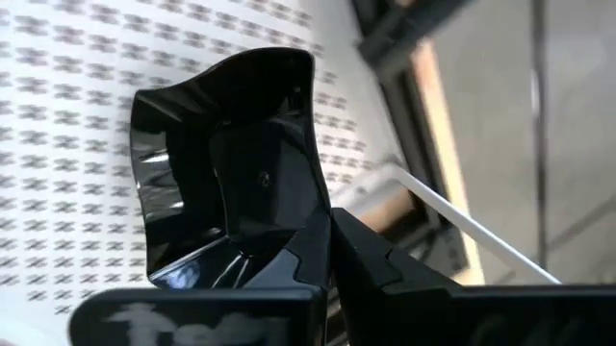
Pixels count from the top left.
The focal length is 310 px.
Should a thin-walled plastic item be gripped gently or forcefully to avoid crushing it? Gently
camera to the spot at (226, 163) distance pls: 14.5 cm.
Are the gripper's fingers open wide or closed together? Closed together
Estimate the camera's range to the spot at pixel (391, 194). 21.2 cm.
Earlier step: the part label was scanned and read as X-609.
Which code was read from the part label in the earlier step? X-609
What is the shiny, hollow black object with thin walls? A black plastic container
